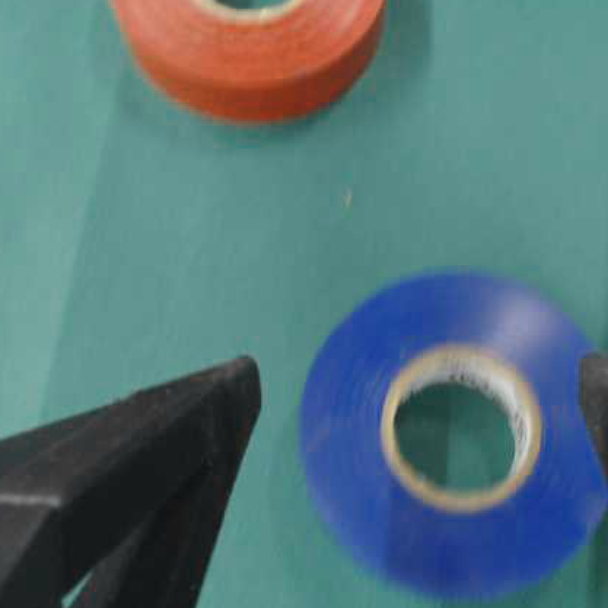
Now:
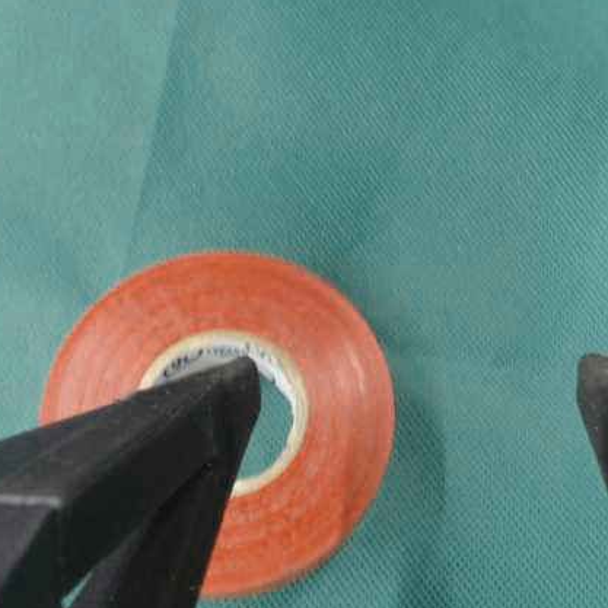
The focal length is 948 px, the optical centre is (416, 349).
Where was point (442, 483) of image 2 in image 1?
[432, 68]
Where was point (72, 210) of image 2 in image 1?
out of view
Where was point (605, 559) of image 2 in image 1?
[566, 124]
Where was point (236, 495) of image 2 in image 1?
[266, 20]
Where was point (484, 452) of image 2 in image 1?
[467, 47]
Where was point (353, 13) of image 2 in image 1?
out of view
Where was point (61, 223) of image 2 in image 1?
out of view
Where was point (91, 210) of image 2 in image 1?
out of view
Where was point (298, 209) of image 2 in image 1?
out of view
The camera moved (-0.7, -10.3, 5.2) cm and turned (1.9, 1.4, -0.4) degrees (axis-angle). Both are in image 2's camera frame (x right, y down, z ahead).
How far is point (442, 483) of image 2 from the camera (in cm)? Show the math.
Match in image 1: (432, 68)
Lens distortion: small
With the camera's turn undone = (432, 68) rotated by (-1.9, -1.4, 0.4) degrees = (411, 102)
Disparity in y = 102 - 483 = -381 px
Pixels from centre = 102 - 349 = -247 px
Depth = (focal length * move down - pixels from centre * move ahead) / disparity = (948 * (-10.3) - (-247) * 5.2) / (-381) = (-9764.4 - (-1284.4)) / (-381) = -8480 / (-381) = 22.3 cm
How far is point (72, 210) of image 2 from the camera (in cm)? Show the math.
Match in image 1: out of view, so can't triangulate
Estimated depth ≈ 23.3 cm
